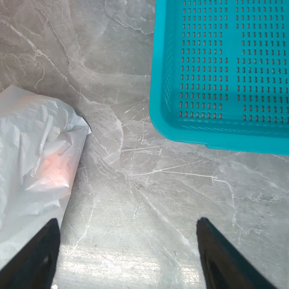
Question: Lateral offset, tool tip to the basket at pixel <237, 141>? Reply in plain English.
Answer: About 11.4 cm to the right, I think.

Question: The basket at pixel <237, 141> is how far from the camera? Reply in plain English.
Answer: It's roughly 18.1 cm from the lens.

